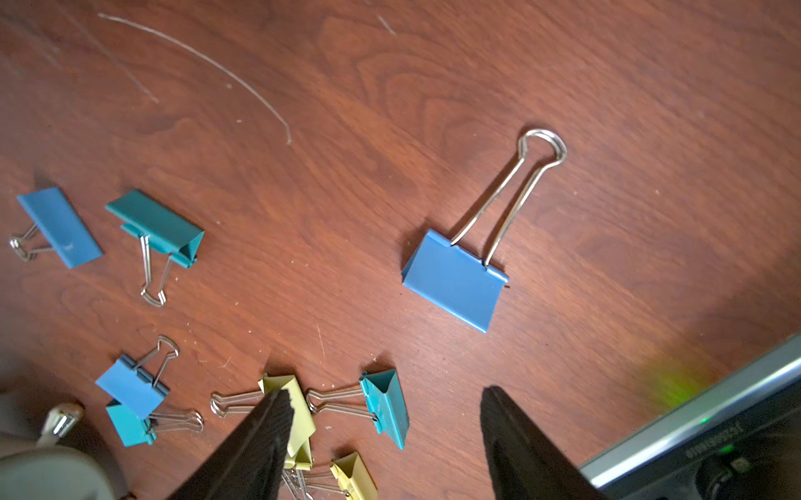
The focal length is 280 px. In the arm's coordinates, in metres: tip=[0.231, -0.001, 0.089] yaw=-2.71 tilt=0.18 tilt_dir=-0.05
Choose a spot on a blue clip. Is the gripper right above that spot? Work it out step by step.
Blue clip: pixel (455, 281)
Going straight down, the gripper lands at: (412, 281)
Gap right in the picture ≈ 0.024 m
Gap up in the picture ≈ 0.011 m
Picture right, in the arm's axes = (cos(yaw), sin(yaw)) = (cos(-2.71), sin(-2.71)) = (-0.908, -0.418)
Picture up, in the arm's axes = (-sin(yaw), cos(yaw)) = (0.418, -0.908)
Move = gap right × picture right + gap up × picture up = 0.024 × (-0.908, -0.418) + 0.011 × (0.418, -0.908) = (-0.017, -0.020) m
New position = tip + move = (0.231, -0.001) + (-0.017, -0.020) = (0.214, -0.021) m
Length of the move = √((-0.017)² + (-0.020)²) = 0.026 m
Lined up (within 0.02 m)? 0.026 ≥ 0.02, so no
